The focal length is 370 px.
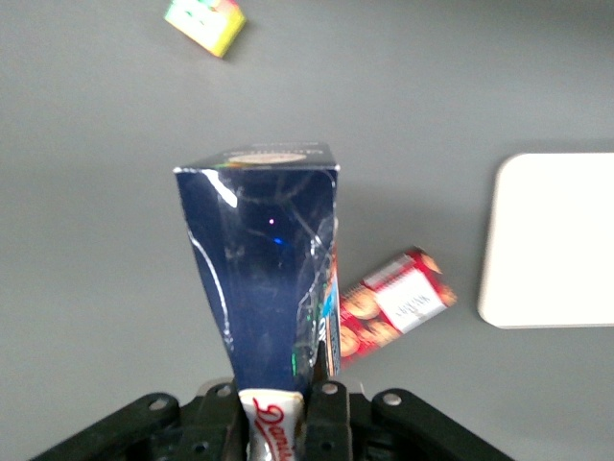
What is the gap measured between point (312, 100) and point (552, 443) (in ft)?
1.984

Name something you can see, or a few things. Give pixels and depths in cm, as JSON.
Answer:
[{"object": "cookie box", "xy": [263, 270], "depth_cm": 9.3}]

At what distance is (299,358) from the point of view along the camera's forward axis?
104mm

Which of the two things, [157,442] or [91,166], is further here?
[91,166]

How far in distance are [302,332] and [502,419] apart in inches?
22.94

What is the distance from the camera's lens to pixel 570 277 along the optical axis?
0.470 m

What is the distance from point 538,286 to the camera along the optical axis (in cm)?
47.3

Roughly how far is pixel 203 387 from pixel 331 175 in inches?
3.26

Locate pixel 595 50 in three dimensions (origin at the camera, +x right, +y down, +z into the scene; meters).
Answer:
(0.305, -0.198, 0.397)

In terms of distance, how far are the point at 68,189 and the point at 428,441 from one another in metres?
0.480

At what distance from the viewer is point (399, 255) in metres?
0.451

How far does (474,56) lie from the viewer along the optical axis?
399 millimetres

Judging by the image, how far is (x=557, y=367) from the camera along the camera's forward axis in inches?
20.35

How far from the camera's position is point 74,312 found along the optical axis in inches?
19.41

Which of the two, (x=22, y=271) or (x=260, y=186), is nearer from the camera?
(x=260, y=186)

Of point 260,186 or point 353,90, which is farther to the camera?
point 353,90

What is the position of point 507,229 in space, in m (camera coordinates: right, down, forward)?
(0.238, -0.008, 0.447)

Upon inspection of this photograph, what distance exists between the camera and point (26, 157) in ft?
1.397
